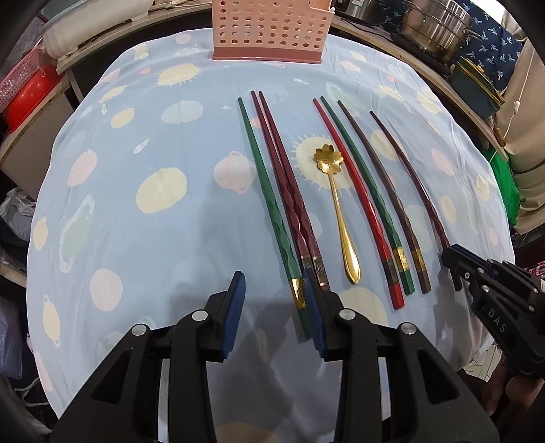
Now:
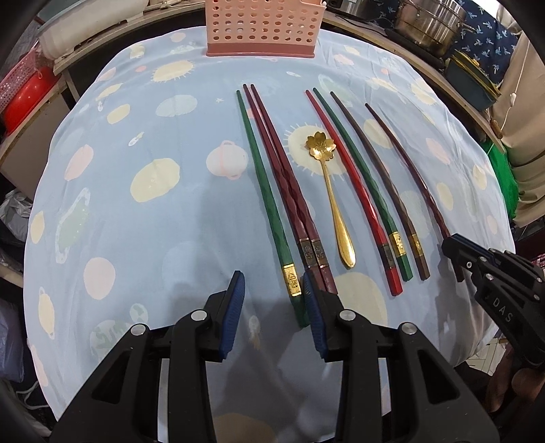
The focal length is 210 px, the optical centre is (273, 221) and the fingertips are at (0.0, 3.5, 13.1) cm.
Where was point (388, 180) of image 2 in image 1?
[394, 194]
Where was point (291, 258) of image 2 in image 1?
[298, 272]
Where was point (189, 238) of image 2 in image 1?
[197, 253]
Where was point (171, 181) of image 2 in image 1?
[178, 192]
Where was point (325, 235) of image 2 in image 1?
[331, 252]
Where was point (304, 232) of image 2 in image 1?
[306, 250]
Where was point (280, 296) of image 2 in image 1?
[287, 309]
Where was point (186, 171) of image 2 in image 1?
[192, 183]
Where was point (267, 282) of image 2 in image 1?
[273, 296]
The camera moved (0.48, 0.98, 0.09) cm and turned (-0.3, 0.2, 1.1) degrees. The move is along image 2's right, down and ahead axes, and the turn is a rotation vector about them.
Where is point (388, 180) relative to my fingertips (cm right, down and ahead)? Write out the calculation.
Match in image 1: (394, 194)
Lens distortion: too large to triangulate
Depth ≈ 17.4 cm
Right of the camera ≈ 10.9 cm
Down from the camera ≈ -3.8 cm
From the fingertips = (right, down, depth) − fingertips = (10.9, -3.8, 17.4) − (0.0, 3.5, 13.1) = (10.9, -7.3, 4.3) cm
Between the fingers? no
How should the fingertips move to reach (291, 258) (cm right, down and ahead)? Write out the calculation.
Match in image 1: (298, 272)
Lens distortion: too large to triangulate
Depth ≈ 13.3 cm
Right of the camera = (x − centre x) × depth / focal length = (291 − 273) × 13.3 / 210 = 1.1 cm
Down from the camera = (y − centre y) × depth / focal length = (258 − 221) × 13.3 / 210 = 2.3 cm
From the fingertips = (right, down, depth) − fingertips = (1.1, 2.3, 13.3) − (0.0, 3.5, 13.1) = (1.1, -1.2, 0.2) cm
Between the fingers? maybe
